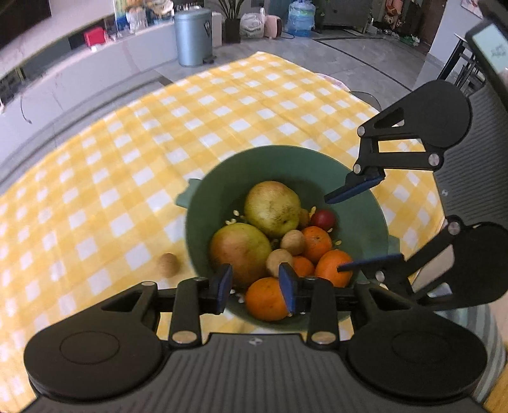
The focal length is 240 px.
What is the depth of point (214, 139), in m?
0.371
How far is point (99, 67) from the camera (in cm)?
103.9
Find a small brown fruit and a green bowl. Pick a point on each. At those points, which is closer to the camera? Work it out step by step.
Small brown fruit: pixel (293, 241), depth: about 23.3 cm
Green bowl: pixel (313, 174), depth: about 27.5 cm
Comparison: 23.3 < 27.5
Answer: small brown fruit
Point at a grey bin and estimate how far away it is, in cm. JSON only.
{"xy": [193, 24], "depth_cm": 108.7}
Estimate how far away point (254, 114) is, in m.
0.413
